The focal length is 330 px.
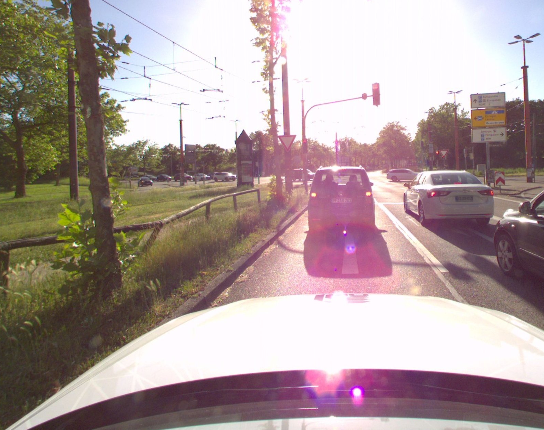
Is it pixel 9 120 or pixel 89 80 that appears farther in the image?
pixel 9 120

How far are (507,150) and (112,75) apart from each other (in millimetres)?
70874

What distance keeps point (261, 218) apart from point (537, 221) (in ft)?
22.7

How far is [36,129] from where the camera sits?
3201 centimetres

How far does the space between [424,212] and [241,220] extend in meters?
4.61

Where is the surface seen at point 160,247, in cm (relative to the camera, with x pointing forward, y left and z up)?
(640, 186, -51)

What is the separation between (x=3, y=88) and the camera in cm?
2656

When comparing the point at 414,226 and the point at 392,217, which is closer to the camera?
the point at 414,226

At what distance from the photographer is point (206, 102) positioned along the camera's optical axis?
76.2 feet

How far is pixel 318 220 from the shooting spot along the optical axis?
321 inches

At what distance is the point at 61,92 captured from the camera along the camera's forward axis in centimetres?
2597

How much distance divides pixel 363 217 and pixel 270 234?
2.24m

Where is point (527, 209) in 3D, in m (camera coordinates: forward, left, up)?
(3.71, -3.23, 0.03)

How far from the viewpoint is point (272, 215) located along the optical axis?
908 centimetres

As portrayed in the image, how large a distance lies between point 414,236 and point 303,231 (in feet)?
8.96

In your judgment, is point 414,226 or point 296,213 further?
point 296,213

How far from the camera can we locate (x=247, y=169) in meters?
31.1

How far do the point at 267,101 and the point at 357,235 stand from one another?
6.99 m

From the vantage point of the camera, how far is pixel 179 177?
180ft

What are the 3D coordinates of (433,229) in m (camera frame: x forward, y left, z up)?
(7.79, -4.03, -0.40)

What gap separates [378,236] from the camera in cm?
743

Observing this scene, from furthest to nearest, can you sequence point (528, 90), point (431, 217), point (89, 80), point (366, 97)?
point (528, 90) → point (366, 97) → point (431, 217) → point (89, 80)

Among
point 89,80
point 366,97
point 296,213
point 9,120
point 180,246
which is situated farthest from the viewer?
point 9,120
